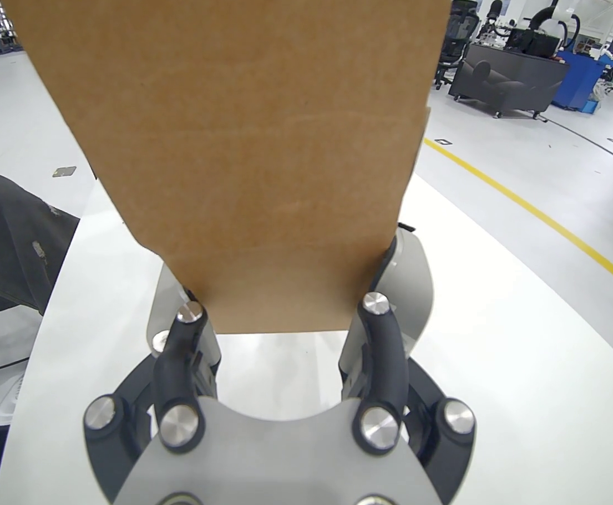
Prompt: Does the surface at [56, 230] or the surface at [553, 151] sit farther from the camera?
Response: The surface at [553, 151].

Prompt: please estimate depth for the surface at [285, 353]
Response: 26.6 centimeters.

Prompt: Need depth of the surface at [567, 268] from the camera.
Response: 132.1 centimeters.

Prompt: Pick the farther one: the surface at [86, 353] or the surface at [435, 112].
Response: The surface at [435, 112].

Prompt: how far between the surface at [285, 353] and the surface at [56, 230]
Response: 48.2 centimeters.

